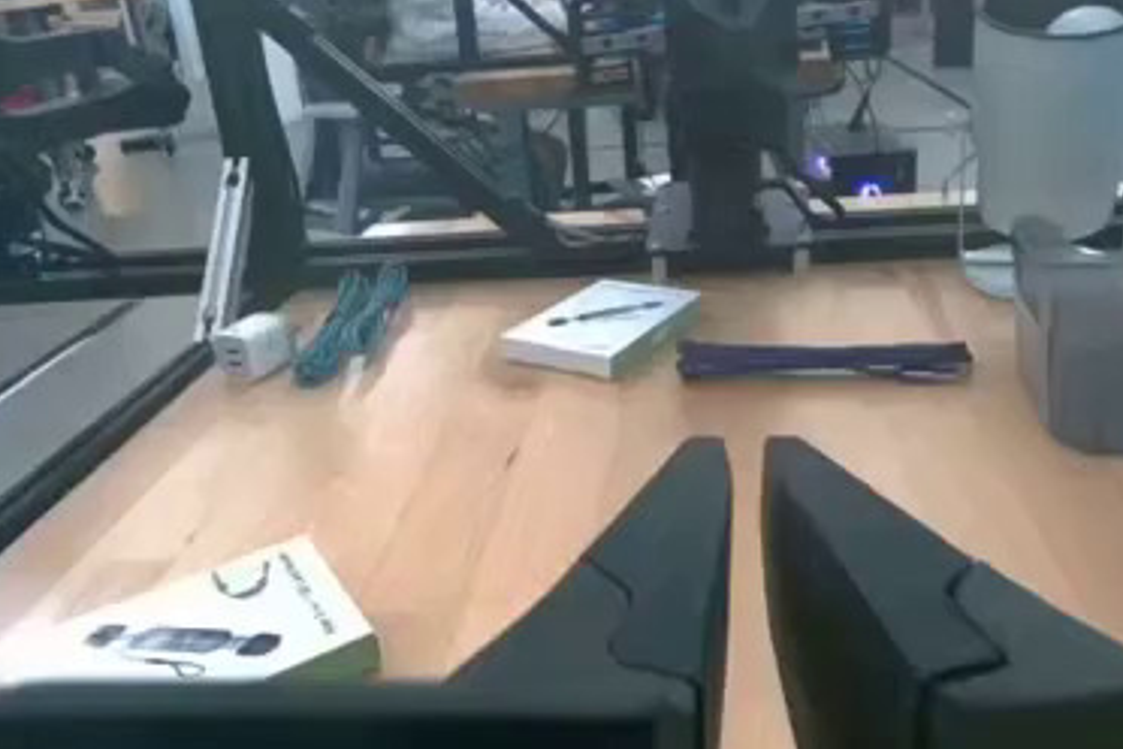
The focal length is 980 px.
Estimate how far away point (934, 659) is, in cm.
6.3
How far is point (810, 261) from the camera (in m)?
0.752
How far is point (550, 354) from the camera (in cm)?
59.1
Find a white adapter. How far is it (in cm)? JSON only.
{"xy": [252, 348], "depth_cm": 61.2}
